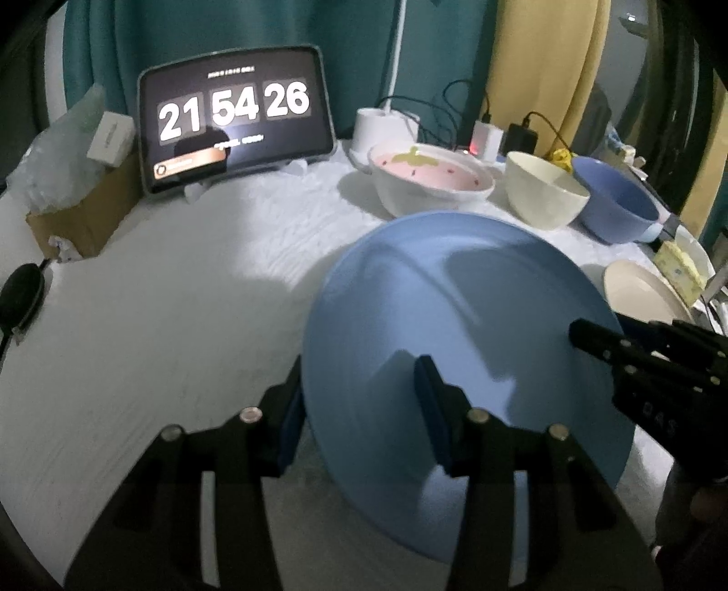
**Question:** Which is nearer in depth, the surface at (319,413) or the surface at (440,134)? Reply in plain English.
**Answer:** It looks like the surface at (319,413) is nearer.

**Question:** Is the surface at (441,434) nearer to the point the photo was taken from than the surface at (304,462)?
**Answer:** Yep

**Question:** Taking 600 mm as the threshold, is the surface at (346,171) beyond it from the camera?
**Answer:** Nope

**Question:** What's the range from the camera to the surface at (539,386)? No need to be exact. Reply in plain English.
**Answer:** The depth is 130 mm.

